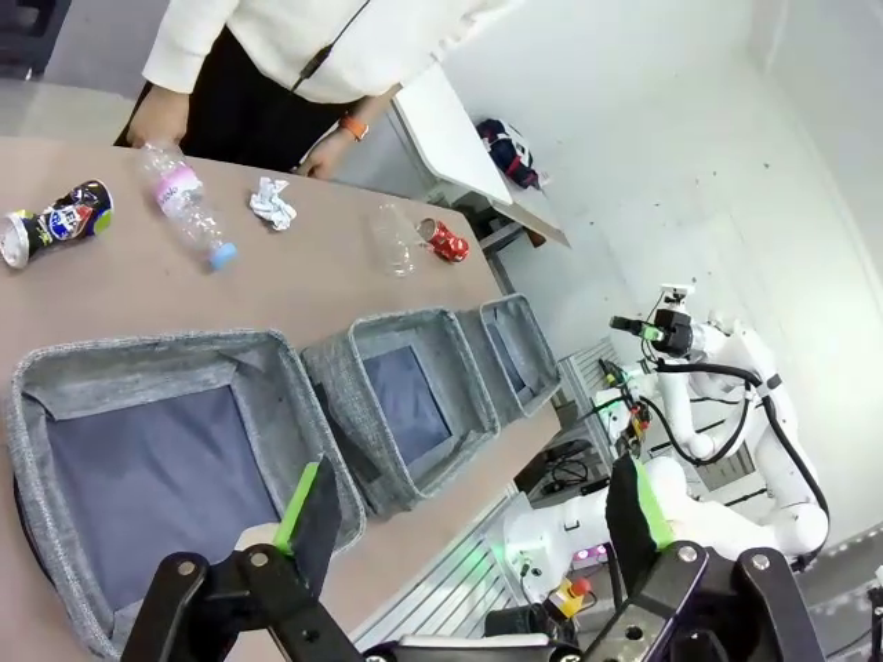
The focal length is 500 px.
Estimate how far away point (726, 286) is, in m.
3.327
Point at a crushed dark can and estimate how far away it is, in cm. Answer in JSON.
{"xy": [80, 214], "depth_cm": 35.4}
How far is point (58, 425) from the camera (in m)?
0.311
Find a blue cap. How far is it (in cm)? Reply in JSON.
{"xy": [225, 254], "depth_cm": 51.0}
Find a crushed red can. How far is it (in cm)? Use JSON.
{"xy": [443, 242], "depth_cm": 99.6}
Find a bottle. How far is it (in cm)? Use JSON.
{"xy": [175, 186], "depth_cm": 46.5}
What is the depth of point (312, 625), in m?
0.077
